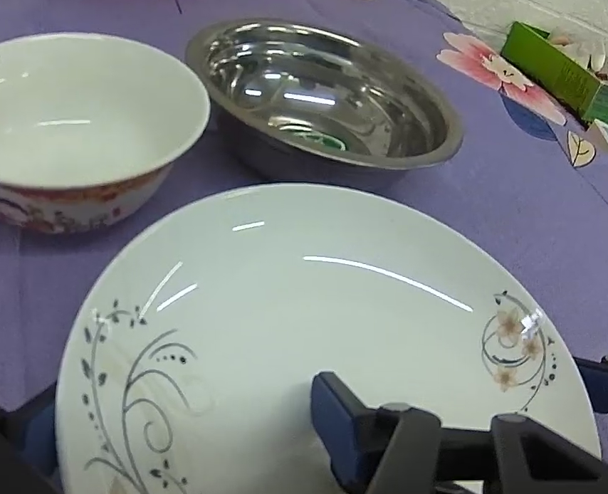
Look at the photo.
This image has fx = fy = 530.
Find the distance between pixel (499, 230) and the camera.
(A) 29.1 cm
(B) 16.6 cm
(A) 29.1 cm
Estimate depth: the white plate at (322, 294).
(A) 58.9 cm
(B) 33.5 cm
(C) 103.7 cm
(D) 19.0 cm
(D) 19.0 cm
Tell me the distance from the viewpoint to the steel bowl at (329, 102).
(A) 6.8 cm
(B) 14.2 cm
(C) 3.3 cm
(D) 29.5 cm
(D) 29.5 cm
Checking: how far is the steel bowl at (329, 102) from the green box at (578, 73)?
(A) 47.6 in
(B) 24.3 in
(B) 24.3 in
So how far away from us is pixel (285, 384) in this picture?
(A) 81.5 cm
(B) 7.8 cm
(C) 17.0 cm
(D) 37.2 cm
(C) 17.0 cm
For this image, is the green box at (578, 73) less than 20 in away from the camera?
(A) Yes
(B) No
(B) No
